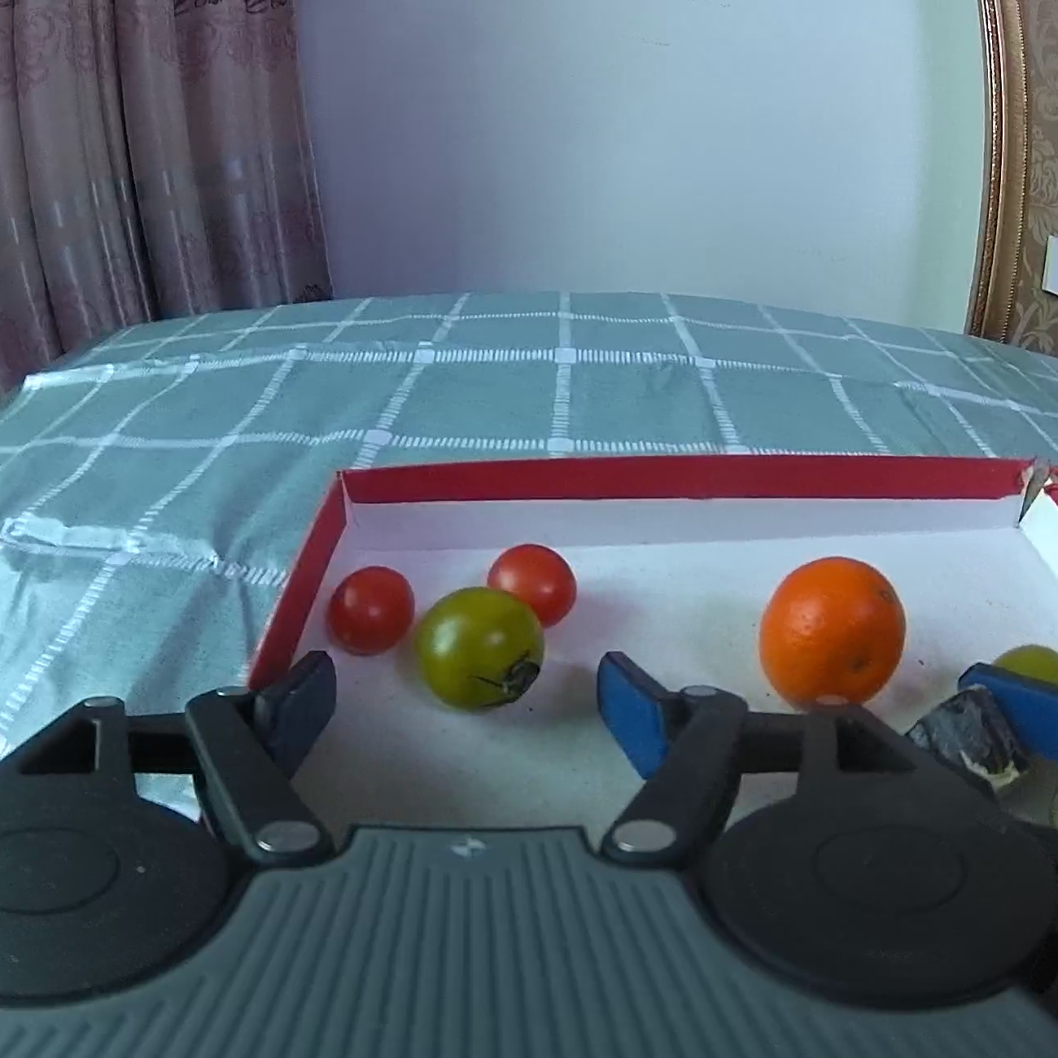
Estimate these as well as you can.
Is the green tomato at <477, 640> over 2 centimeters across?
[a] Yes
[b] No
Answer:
a
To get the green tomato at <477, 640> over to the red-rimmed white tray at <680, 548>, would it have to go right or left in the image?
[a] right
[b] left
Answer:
a
